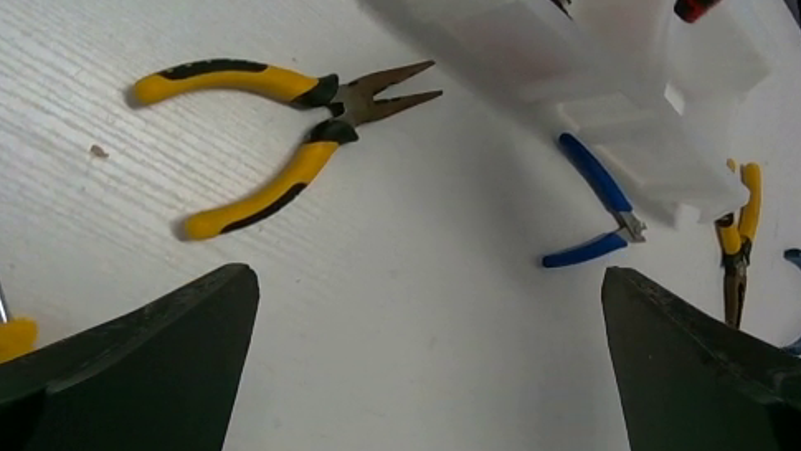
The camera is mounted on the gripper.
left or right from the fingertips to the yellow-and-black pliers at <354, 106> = Left
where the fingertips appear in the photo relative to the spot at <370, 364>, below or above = Above
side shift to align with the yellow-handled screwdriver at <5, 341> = Left: 15.7 cm
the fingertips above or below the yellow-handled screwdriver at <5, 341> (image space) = Above
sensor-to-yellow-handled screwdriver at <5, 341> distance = 23.4 cm
